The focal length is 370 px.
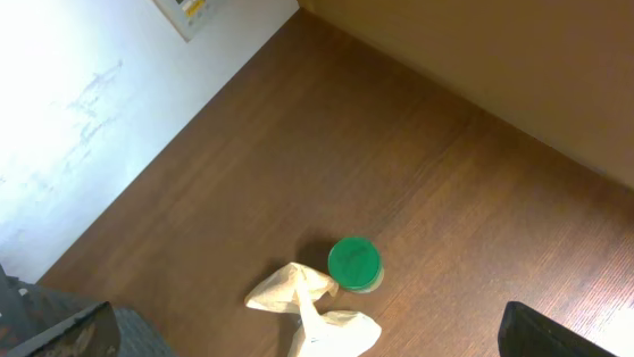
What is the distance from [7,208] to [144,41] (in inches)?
12.98

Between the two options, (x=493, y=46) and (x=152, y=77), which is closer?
(x=493, y=46)

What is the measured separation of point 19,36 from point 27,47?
0.01 metres

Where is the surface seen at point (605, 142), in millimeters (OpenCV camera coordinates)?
(363, -45, 465)

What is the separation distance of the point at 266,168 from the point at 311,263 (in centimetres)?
18.3

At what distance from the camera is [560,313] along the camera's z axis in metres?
0.46

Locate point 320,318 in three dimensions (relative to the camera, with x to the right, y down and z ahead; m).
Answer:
(0.005, 0.179, 0.466)

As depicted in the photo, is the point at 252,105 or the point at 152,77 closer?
the point at 152,77

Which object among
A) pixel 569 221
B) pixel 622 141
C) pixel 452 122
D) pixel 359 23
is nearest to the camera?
pixel 622 141

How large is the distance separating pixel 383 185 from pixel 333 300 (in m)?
0.19

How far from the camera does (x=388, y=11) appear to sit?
1.895 ft

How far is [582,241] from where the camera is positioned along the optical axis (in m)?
0.48

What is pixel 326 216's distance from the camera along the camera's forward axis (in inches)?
22.84

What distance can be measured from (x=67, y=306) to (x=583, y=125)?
674mm

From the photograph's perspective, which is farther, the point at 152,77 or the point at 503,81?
the point at 152,77

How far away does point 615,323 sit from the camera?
0.45 m

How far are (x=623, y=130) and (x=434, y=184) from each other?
0.23 metres

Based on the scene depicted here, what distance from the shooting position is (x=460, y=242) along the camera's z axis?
0.52 meters

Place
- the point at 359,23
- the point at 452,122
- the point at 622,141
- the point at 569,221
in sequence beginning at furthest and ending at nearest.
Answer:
the point at 359,23
the point at 452,122
the point at 569,221
the point at 622,141

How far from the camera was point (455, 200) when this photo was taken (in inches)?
21.38

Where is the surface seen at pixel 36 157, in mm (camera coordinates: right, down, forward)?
(-414, -31, 536)

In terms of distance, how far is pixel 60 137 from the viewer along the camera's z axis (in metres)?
0.55

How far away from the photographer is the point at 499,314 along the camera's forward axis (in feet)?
1.56
